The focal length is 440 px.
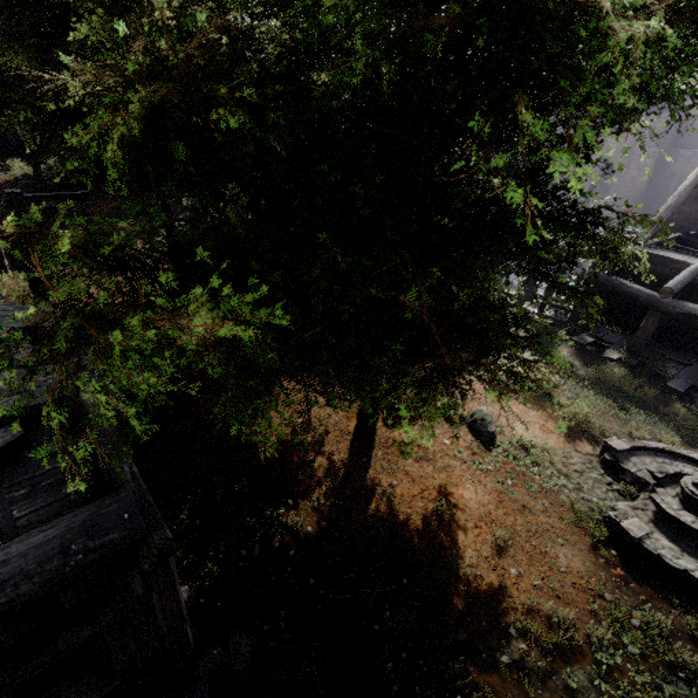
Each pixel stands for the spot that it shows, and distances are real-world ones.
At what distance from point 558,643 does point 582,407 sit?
23.9 ft

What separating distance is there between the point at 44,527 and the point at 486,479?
8.64m

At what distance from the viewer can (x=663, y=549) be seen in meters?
8.57

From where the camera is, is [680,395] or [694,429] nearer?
[694,429]

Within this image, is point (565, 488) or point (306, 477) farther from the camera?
point (565, 488)

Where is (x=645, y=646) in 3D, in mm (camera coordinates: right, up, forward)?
(4796, -4809, 7414)

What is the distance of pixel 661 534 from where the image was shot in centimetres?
907

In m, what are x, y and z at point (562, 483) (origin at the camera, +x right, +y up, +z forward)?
(4.93, -3.08, 10.36)

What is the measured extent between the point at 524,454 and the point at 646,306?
802 centimetres

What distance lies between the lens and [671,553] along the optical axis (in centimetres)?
851

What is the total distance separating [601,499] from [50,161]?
3773 cm

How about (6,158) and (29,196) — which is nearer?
(29,196)

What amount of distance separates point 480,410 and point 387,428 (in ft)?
8.39

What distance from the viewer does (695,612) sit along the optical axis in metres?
8.03

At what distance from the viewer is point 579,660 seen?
280 inches

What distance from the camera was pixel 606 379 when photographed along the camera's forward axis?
1444cm

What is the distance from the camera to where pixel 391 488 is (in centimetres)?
956

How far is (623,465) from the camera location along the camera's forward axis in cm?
1073

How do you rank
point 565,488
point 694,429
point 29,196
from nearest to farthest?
point 29,196 → point 565,488 → point 694,429

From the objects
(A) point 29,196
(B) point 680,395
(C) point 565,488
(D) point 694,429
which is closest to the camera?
(A) point 29,196

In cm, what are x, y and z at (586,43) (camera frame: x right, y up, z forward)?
(149, 192, 270)

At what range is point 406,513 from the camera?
9.06 metres

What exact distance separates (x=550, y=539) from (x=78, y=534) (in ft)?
27.6
